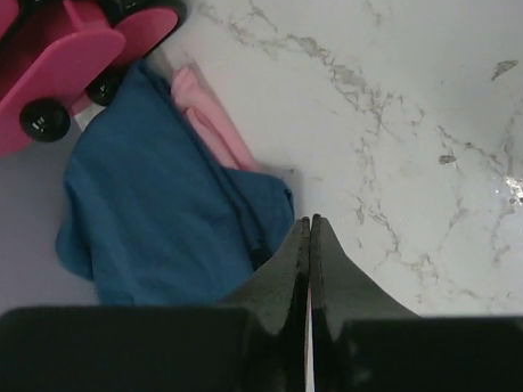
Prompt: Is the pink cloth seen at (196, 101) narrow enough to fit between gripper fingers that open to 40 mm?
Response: yep

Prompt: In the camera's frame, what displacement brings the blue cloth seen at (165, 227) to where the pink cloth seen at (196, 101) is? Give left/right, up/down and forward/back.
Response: right: 30 mm; up: 99 mm; back: 17 mm

